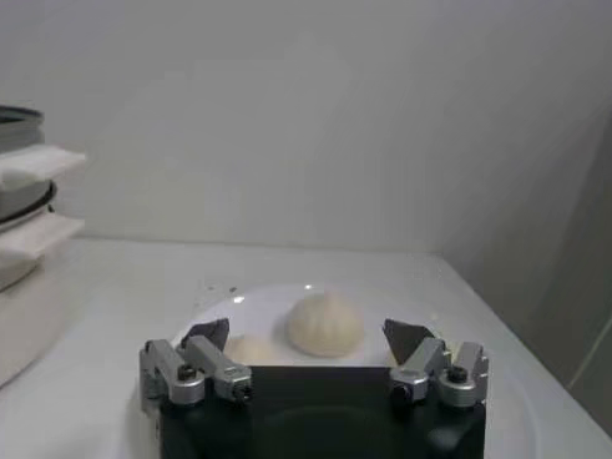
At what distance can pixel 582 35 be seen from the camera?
626 mm

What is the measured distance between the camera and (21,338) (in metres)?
0.346

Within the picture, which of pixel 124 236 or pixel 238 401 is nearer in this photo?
pixel 238 401

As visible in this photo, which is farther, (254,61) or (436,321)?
(254,61)

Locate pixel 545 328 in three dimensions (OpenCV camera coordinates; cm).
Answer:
(47.0, 19.5, 81.8)

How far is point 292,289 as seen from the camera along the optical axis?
50.1 centimetres

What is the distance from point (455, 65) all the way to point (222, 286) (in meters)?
0.475

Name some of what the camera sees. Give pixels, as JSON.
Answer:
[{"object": "baozi", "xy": [324, 322]}]

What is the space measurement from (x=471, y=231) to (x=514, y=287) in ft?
0.499

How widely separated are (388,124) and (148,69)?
0.369 meters

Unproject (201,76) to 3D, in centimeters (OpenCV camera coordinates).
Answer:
(-15.5, -22.5, 59.4)

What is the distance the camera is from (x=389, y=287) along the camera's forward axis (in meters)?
0.590

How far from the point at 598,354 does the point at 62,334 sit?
0.966 metres

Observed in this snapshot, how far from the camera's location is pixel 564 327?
0.821 meters

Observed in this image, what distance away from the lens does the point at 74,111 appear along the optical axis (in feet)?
1.949

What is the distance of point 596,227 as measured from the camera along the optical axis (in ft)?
2.461

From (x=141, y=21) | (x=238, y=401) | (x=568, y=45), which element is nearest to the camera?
(x=238, y=401)

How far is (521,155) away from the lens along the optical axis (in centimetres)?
68.7
